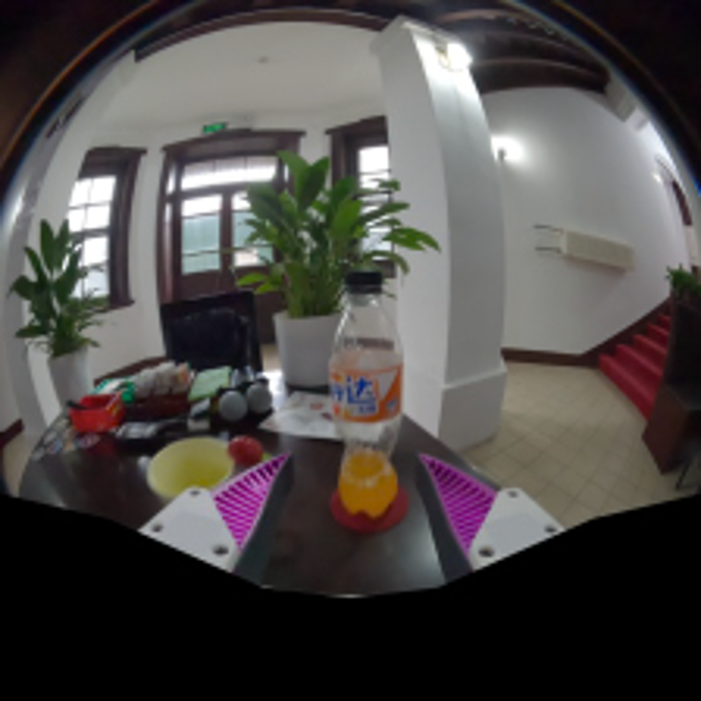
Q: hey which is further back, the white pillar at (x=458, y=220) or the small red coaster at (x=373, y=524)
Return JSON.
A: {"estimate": "white pillar"}
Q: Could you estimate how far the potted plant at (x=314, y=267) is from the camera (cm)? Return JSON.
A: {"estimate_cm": 59.3}
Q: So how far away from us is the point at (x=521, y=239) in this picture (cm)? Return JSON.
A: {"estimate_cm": 242.1}
